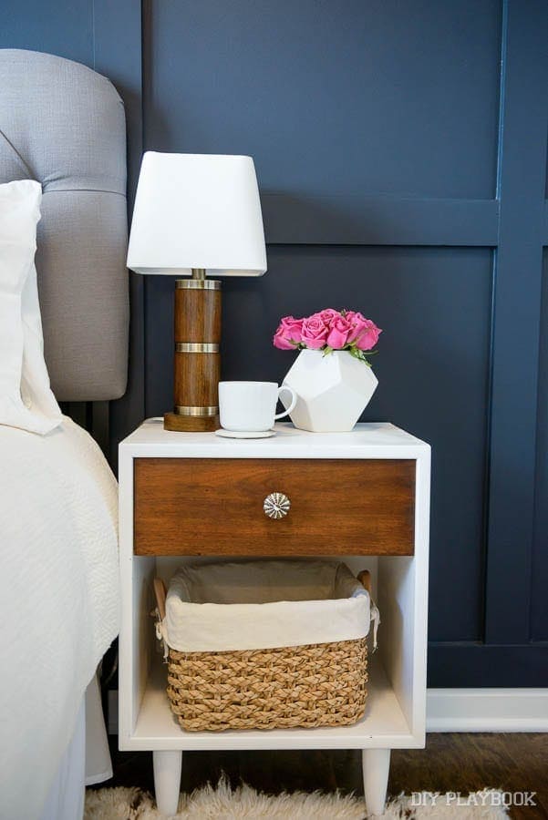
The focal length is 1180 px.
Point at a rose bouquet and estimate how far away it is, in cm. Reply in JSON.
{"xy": [329, 333], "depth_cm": 190.5}
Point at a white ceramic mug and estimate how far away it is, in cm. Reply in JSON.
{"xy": [251, 405], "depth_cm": 180.8}
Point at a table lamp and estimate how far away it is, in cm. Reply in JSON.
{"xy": [196, 247], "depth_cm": 184.2}
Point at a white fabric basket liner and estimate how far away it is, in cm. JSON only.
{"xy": [263, 606], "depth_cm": 175.4}
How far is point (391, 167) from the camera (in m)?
2.088
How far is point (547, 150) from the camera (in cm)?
208.6
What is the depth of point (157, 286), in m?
2.091
